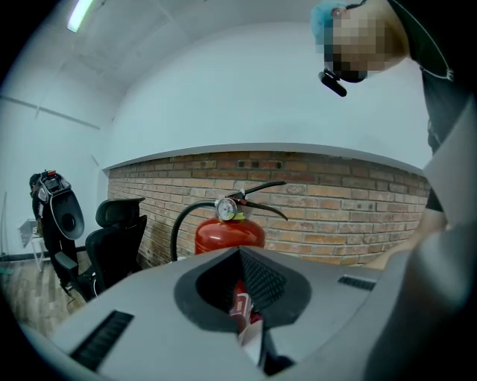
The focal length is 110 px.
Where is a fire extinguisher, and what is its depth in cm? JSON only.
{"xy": [229, 229], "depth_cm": 17.0}
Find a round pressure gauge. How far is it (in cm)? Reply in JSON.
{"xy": [226, 207], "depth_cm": 18.4}
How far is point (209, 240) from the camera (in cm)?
16.0
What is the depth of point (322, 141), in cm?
35.7
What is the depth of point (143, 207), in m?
0.85
